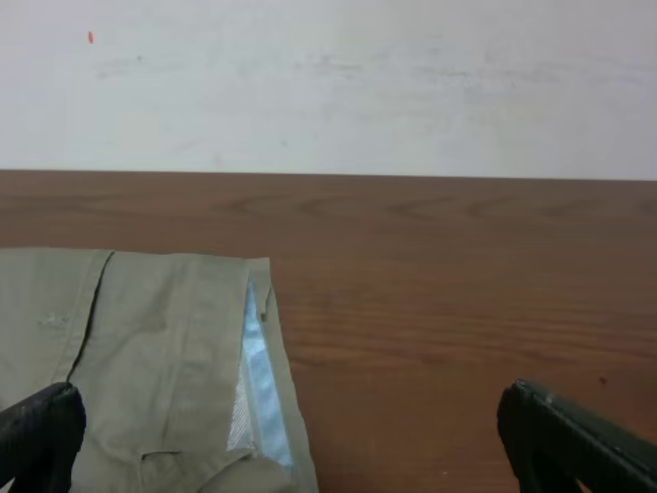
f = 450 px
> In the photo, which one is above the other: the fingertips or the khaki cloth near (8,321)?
In the photo, the khaki cloth near (8,321) is above the fingertips.
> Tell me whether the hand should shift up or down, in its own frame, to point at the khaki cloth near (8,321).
Go down.
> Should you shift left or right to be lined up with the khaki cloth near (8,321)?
For the khaki cloth near (8,321), it's left.
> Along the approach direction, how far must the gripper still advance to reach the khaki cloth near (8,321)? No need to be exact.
That'd be 0.17 metres.
